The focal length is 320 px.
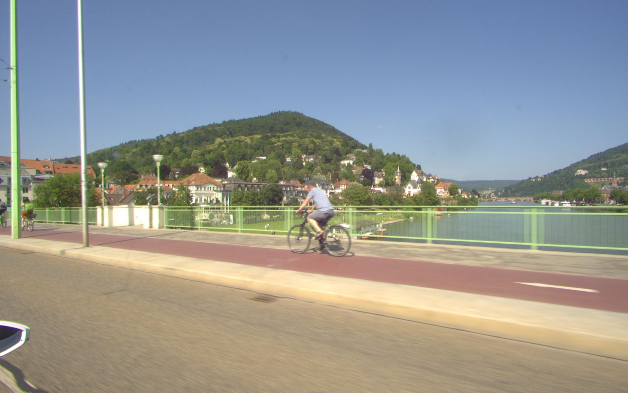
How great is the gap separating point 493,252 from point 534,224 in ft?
3.82

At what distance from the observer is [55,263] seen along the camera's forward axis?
8479 millimetres

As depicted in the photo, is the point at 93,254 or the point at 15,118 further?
the point at 15,118

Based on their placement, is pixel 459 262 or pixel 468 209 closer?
pixel 459 262

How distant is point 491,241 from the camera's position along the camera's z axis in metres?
8.23

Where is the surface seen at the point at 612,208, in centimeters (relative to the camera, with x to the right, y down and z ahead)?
(660, 12, 711)

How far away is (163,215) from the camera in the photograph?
15.8 m

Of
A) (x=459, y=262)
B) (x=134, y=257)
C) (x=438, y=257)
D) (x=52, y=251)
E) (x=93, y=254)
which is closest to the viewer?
(x=459, y=262)

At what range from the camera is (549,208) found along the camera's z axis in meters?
7.71

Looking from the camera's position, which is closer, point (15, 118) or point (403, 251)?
point (403, 251)

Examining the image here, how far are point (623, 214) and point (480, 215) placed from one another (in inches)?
109

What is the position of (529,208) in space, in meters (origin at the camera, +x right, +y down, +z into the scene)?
(5.30, 0.14, 7.93)

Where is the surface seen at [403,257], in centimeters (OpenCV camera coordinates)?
(205, 122, 738)

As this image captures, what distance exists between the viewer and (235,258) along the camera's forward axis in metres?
7.55

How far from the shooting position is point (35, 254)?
977 cm

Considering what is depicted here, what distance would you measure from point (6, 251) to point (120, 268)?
251 inches

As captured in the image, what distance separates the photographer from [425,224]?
923 centimetres

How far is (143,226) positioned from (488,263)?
52.7 feet

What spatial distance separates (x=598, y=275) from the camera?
555cm

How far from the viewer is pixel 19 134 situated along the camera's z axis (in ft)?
43.7

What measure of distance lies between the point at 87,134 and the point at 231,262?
22.6ft

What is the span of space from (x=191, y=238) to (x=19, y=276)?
486 centimetres

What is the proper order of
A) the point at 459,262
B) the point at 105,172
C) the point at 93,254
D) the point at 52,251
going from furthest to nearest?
1. the point at 105,172
2. the point at 52,251
3. the point at 93,254
4. the point at 459,262
